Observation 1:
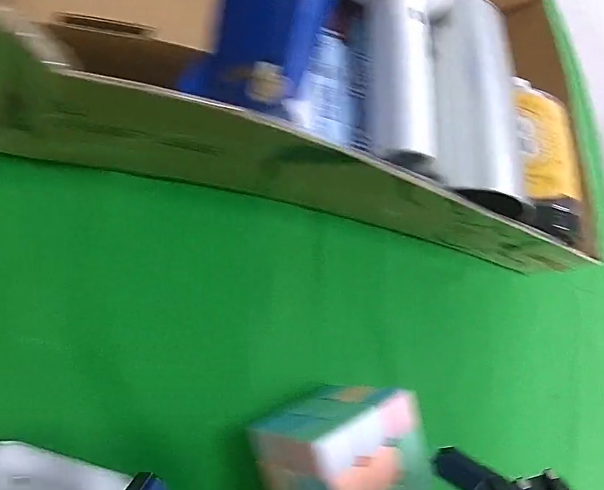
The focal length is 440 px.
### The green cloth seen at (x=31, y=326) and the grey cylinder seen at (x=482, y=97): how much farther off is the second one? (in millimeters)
80

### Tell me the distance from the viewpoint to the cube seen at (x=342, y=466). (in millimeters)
153

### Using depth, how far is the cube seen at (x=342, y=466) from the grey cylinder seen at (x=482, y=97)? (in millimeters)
209

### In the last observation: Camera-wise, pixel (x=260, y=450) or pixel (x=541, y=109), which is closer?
pixel (x=260, y=450)

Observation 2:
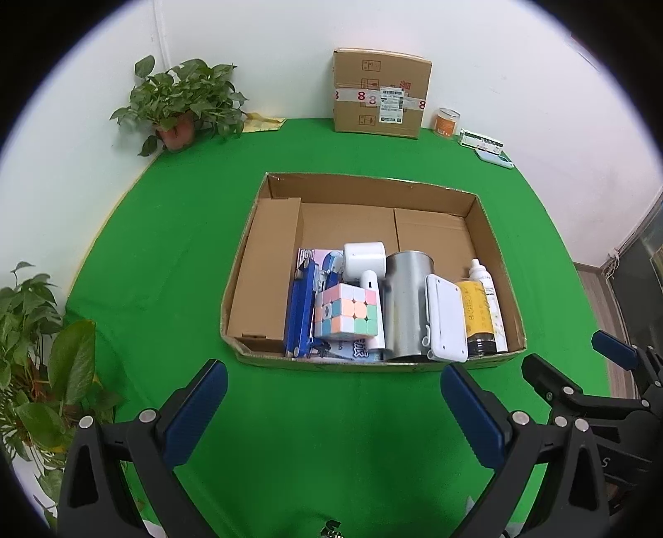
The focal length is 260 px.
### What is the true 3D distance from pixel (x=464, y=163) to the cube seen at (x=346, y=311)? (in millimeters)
659

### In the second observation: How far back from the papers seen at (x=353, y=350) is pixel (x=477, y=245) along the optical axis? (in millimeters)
127

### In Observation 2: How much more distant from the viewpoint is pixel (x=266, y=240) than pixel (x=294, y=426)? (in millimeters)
82

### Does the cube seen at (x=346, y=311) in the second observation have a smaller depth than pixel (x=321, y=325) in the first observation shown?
No

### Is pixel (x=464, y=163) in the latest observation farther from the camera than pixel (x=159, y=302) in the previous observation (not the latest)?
Yes

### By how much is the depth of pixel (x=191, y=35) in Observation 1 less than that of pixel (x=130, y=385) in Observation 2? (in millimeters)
152

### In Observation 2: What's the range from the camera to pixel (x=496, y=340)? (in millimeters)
312

